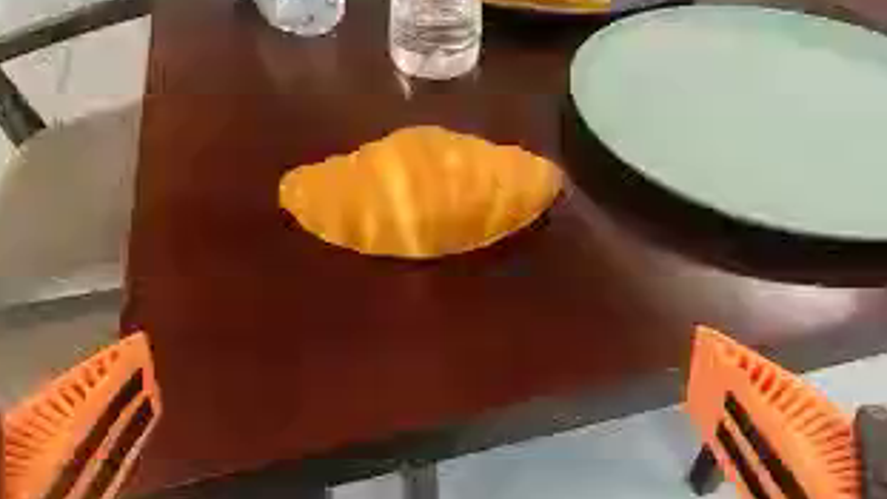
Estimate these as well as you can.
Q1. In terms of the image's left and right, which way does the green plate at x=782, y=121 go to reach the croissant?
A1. left

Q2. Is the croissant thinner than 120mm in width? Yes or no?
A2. yes

